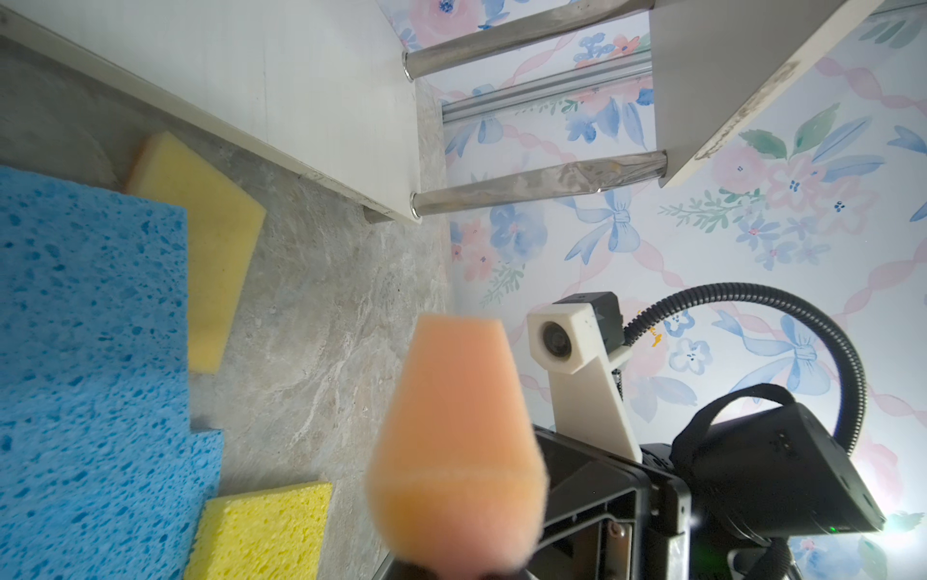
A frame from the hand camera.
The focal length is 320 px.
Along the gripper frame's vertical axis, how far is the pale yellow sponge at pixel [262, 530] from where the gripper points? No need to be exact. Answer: Down: 14 centimeters.
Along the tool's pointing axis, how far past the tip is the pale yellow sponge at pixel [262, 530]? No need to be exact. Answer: 7 centimeters.
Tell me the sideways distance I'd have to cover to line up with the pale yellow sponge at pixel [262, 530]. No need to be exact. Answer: Left: 13 centimeters.
